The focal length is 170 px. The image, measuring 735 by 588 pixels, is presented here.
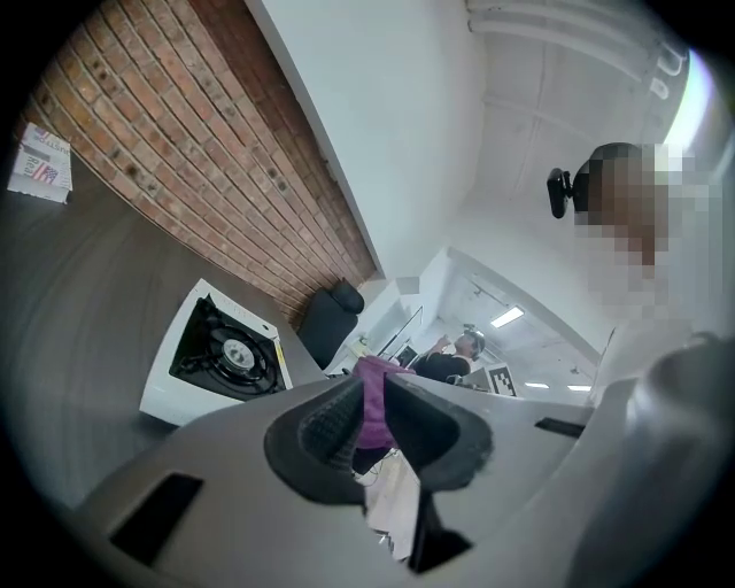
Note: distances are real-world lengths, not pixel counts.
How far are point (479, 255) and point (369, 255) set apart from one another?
107.4cm

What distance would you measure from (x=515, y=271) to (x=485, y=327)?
3.586 m

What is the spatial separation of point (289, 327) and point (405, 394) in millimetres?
845

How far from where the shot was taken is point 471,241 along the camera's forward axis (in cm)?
158.8

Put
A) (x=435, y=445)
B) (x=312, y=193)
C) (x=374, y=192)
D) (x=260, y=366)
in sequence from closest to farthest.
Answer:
(x=435, y=445), (x=260, y=366), (x=312, y=193), (x=374, y=192)

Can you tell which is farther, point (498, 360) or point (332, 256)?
point (498, 360)

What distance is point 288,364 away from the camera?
53.6 centimetres

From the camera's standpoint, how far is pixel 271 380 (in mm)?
293

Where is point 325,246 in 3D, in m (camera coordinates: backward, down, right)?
(-1.025, -0.267, -0.269)

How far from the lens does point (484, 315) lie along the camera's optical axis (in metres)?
3.815

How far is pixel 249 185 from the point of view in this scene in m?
0.543

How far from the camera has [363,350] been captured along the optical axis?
63.39 inches

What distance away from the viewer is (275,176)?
591 millimetres

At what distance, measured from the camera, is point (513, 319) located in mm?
2851

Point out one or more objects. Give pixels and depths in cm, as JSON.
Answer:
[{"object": "purple cloth", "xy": [374, 401], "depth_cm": 16.9}]

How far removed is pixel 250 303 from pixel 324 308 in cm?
53.0

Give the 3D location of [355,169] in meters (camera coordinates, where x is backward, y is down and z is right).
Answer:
(-0.691, -0.545, -0.064)

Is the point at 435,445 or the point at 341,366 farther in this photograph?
the point at 341,366
